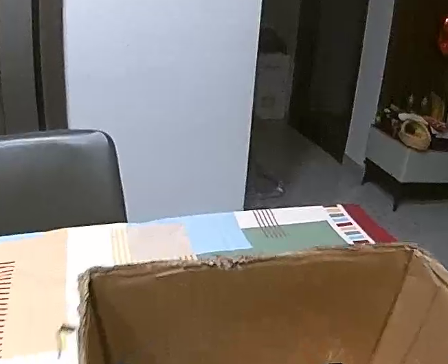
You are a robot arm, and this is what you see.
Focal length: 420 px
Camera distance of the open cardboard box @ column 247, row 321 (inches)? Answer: 10.8 in
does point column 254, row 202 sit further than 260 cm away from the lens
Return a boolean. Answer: false
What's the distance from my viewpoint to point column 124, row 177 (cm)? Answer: 137.0 cm
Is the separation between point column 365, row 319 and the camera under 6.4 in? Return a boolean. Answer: false
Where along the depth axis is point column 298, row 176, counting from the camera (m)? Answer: 2.634 m
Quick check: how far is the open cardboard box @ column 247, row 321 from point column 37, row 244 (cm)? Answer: 35.6 cm
